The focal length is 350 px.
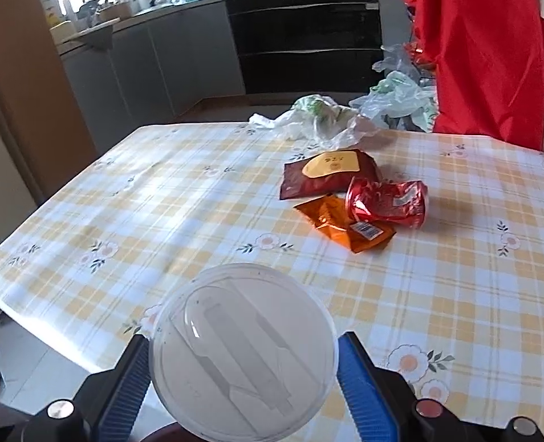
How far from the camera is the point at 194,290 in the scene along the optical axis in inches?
5.04

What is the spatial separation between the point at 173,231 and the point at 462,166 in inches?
18.72

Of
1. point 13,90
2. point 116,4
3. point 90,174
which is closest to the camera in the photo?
point 90,174

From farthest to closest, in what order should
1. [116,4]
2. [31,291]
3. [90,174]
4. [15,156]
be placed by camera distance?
1. [116,4]
2. [15,156]
3. [90,174]
4. [31,291]

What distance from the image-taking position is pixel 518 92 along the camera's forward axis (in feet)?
1.563

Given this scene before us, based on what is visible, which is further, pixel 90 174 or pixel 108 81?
pixel 108 81

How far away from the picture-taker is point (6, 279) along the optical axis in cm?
46.8

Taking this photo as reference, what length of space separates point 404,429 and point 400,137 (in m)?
0.630

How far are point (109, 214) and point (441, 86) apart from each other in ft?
2.156

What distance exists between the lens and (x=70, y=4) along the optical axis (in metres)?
1.767

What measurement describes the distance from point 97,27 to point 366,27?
1410 mm

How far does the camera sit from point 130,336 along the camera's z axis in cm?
35.4

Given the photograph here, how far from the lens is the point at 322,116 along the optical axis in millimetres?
577

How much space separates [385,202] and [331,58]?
179.0cm

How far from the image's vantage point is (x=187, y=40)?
2.069m

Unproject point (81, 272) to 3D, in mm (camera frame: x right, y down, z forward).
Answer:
(-274, 71, 451)

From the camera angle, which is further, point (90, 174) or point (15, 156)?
point (15, 156)

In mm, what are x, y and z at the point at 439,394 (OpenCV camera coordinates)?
(151, 147, 255)

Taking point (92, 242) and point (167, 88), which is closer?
point (92, 242)

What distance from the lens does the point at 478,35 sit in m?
0.457

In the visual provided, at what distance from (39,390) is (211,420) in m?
1.069

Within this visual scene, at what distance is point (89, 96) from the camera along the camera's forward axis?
142.5 cm

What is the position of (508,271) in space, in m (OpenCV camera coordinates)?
(0.281, 0.052, 0.344)
